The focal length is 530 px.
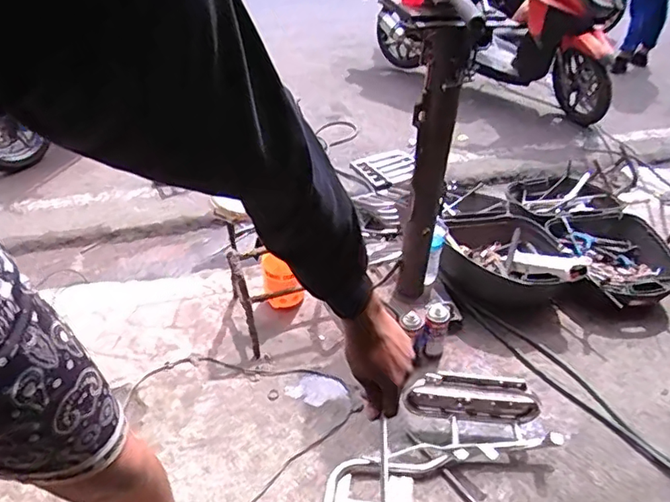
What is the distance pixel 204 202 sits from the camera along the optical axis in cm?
232.8

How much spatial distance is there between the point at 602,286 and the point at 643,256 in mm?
291

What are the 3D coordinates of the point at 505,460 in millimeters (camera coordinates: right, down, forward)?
(415, 509, 1298)

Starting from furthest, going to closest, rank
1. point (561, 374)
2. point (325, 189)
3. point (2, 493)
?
1. point (561, 374)
2. point (2, 493)
3. point (325, 189)

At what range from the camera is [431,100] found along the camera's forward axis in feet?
4.274

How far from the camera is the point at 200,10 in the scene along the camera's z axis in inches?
10.85

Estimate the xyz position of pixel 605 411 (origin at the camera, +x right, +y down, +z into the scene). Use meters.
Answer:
(0.715, 0.424, 1.419)

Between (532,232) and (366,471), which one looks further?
(532,232)

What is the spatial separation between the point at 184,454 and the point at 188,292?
0.615m

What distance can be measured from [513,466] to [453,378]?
26.3 cm

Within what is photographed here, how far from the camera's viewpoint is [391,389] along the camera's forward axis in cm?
64.3

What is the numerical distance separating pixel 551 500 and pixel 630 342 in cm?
60.5

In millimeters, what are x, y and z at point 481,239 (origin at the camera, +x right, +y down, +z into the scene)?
(539, -44, 1969)

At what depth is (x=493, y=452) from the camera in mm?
1220

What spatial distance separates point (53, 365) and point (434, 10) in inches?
40.82

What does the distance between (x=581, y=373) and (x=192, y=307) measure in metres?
1.200

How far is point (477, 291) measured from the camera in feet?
5.543

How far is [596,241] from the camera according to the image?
189.6 cm

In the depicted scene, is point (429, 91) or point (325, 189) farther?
point (429, 91)

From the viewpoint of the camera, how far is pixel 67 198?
7.941ft

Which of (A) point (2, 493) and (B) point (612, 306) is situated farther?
(B) point (612, 306)

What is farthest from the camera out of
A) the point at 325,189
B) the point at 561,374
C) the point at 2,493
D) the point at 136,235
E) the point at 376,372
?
the point at 136,235

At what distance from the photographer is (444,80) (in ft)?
4.245
